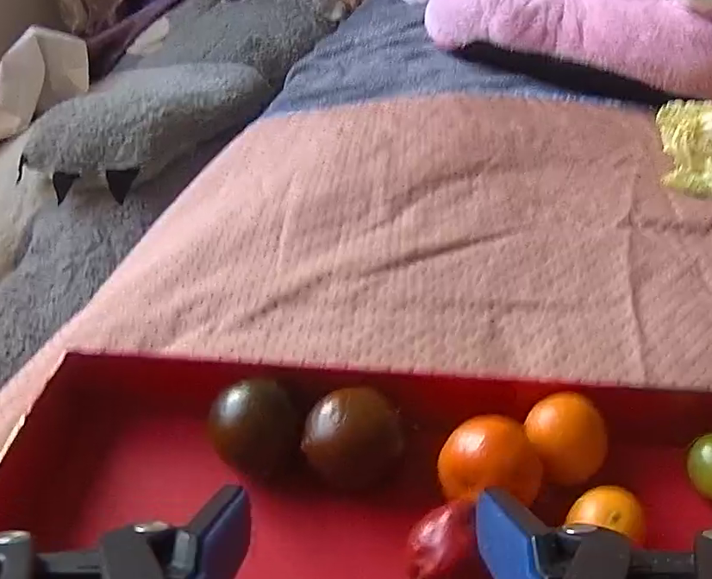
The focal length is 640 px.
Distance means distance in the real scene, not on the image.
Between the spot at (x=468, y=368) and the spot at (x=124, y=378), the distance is 0.156 m.
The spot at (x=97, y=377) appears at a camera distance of 0.263 m.
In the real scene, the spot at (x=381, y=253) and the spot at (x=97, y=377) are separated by 0.167 m, point to point.
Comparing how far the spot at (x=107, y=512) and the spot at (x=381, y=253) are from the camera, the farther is the spot at (x=381, y=253).
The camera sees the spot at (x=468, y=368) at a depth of 0.294 m.
